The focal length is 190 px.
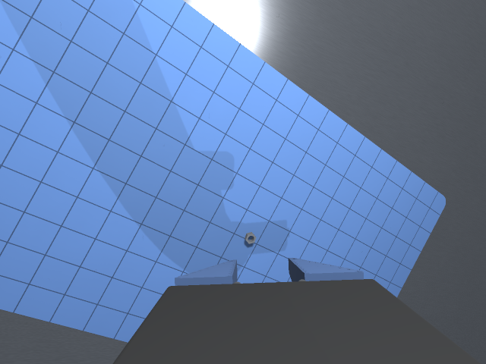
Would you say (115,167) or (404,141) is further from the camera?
(404,141)

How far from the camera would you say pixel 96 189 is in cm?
21.7

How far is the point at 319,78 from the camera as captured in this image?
0.26 metres

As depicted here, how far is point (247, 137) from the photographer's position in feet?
0.81

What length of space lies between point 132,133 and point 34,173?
0.10 m

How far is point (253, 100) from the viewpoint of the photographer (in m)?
0.24

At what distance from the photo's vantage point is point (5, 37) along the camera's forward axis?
0.19m

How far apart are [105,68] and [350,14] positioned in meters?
0.32

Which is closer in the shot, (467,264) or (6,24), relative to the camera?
(6,24)

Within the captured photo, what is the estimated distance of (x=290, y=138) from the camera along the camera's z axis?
0.26m

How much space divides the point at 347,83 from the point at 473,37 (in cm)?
25.0

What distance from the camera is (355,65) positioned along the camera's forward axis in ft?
0.90

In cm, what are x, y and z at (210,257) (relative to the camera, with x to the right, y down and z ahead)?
(-4.3, 10.0, 25.5)

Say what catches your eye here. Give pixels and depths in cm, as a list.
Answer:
- nut (250,241): 26.2 cm

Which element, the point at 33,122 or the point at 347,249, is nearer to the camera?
the point at 33,122

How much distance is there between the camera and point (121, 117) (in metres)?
0.21

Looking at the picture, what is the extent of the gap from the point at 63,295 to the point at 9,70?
0.24 m

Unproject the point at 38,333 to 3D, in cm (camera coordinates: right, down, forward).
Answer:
(-23.4, 17.3, 22.0)
